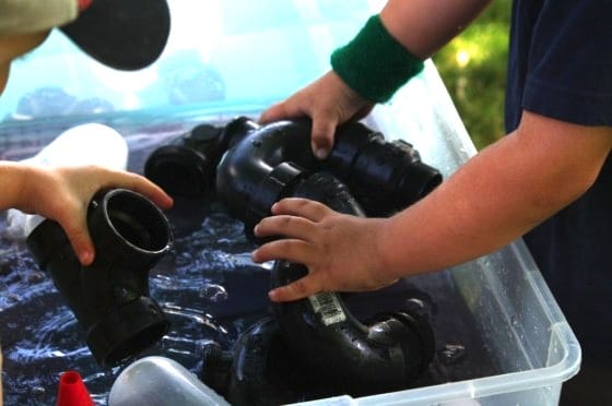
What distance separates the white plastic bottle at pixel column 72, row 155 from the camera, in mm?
1268 millimetres
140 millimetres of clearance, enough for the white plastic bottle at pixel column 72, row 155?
yes
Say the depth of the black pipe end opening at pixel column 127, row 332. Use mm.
1070 millimetres
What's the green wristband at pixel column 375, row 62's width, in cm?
7.0 centimetres
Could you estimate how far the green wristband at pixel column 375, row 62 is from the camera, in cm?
124.4 centimetres
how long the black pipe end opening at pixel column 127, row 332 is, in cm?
6.0 centimetres
